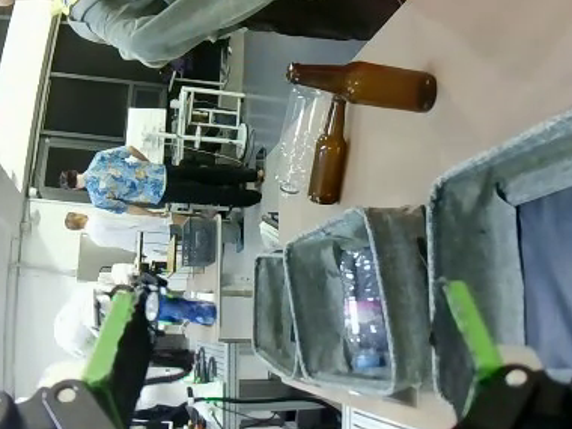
1. To get the brown bottle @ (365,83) to the square grey fabric basket @ (392,231), which way does it have to go in the frame: down or up?
down
2. which way must the square grey fabric basket @ (392,231) travel sideways to end up centred in the photo?
left
3. Is the 3.1 cm opening of the gripper wide enough for the brown bottle? (yes/no)
no
